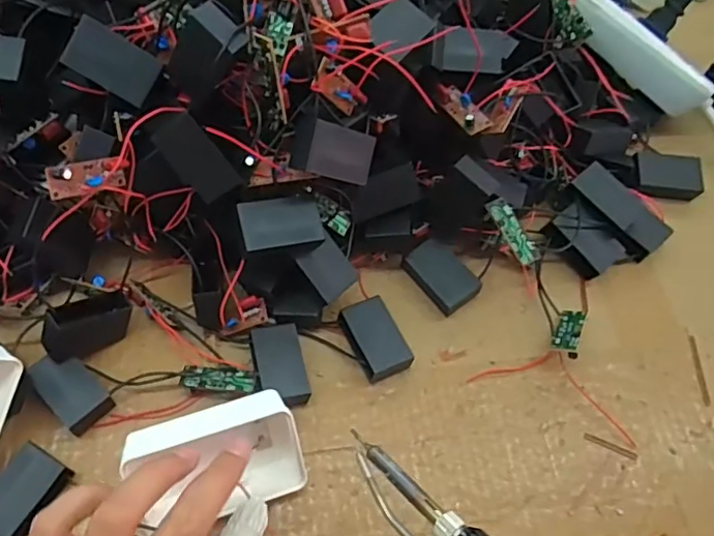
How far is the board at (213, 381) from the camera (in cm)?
36.3
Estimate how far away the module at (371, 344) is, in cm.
38.0
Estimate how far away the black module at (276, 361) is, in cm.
36.8
